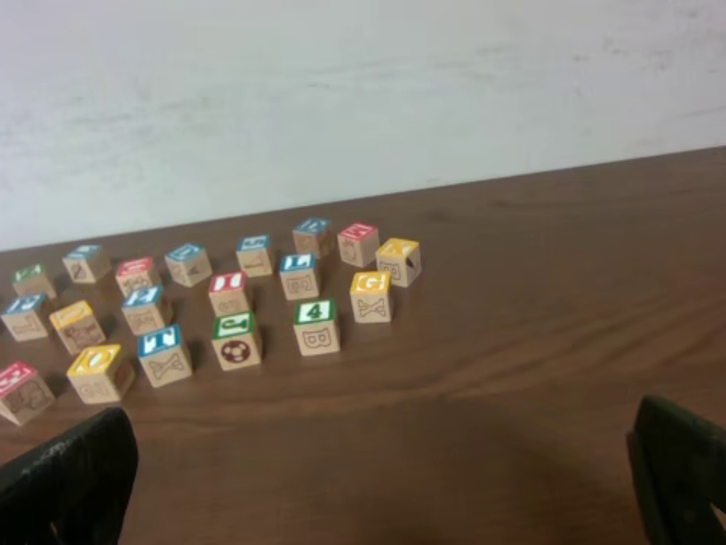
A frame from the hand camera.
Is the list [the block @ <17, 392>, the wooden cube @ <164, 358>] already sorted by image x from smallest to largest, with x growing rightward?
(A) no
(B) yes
B
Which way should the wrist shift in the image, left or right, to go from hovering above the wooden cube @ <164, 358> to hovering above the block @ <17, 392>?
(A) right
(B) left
B
